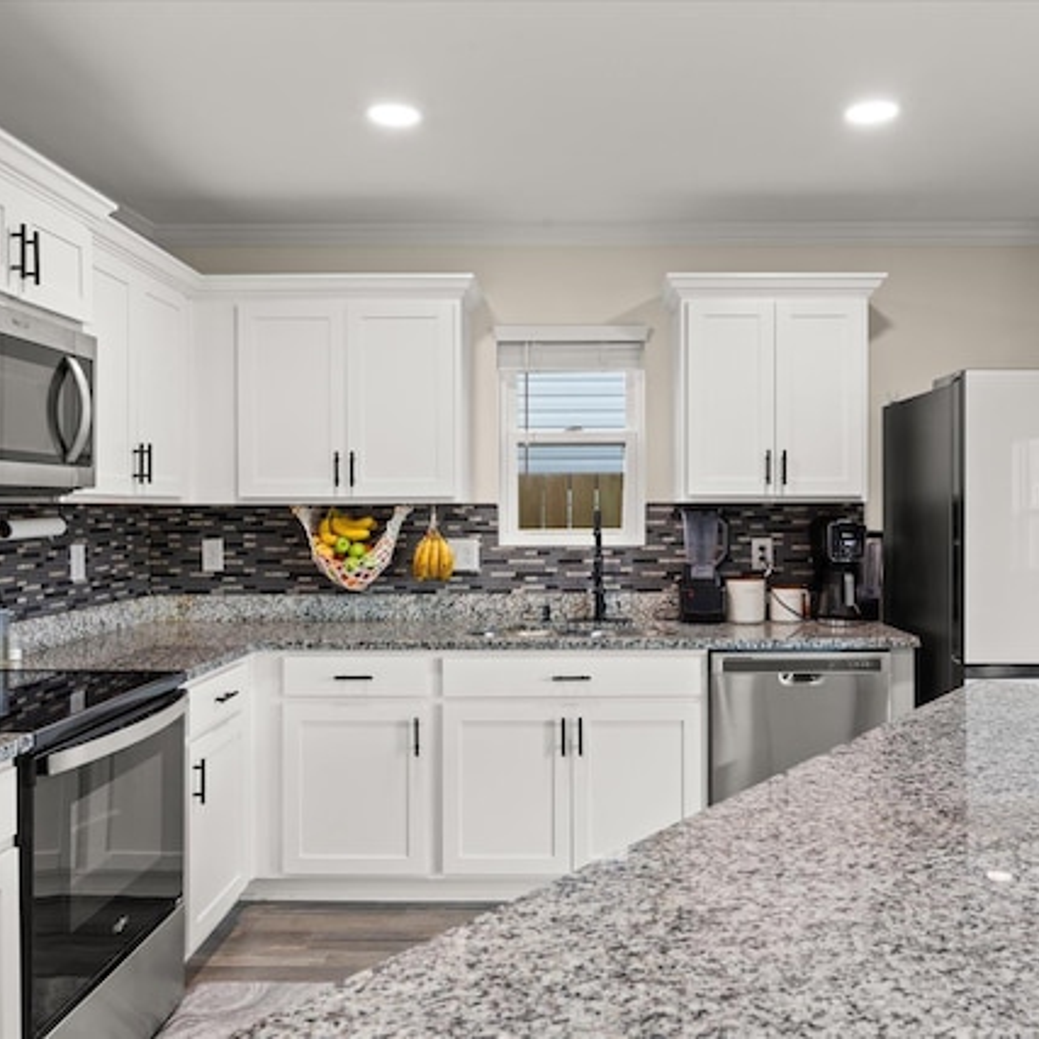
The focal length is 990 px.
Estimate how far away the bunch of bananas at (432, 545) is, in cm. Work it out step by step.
Edges: (432, 508), (428, 581)
Physical size ≈ 28.8 cm
Size in the image = sqrt((432 - 428)^2 + (581 - 508)^2) = 73 px
Depth = focal length * physical size / size in the image = 990 * 28.8 / 73 = 390.6 cm
